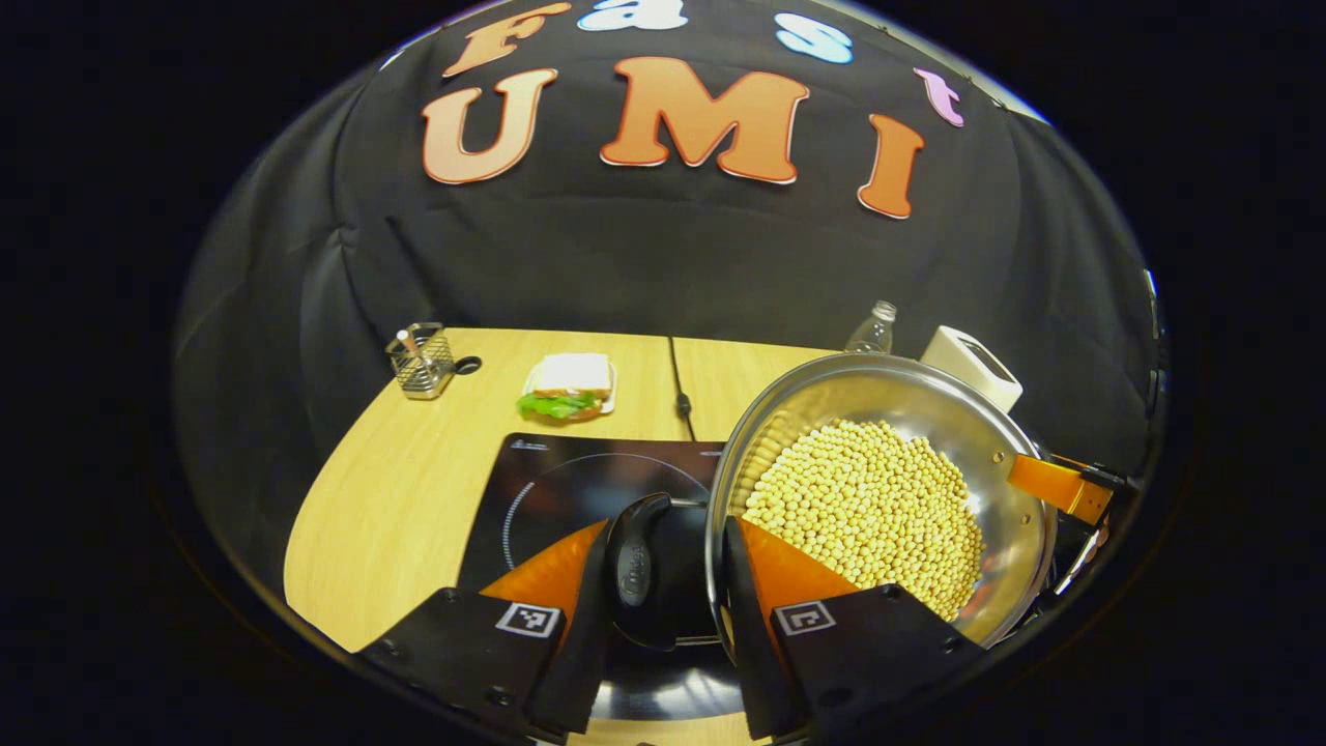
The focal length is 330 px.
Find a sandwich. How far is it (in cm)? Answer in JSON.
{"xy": [568, 395], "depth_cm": 44.5}
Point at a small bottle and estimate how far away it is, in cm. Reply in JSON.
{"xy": [872, 338], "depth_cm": 36.8}
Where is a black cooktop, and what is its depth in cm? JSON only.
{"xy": [564, 480], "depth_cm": 31.3}
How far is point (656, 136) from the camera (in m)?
0.428
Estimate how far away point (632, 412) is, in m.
0.480
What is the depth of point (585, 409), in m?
0.440
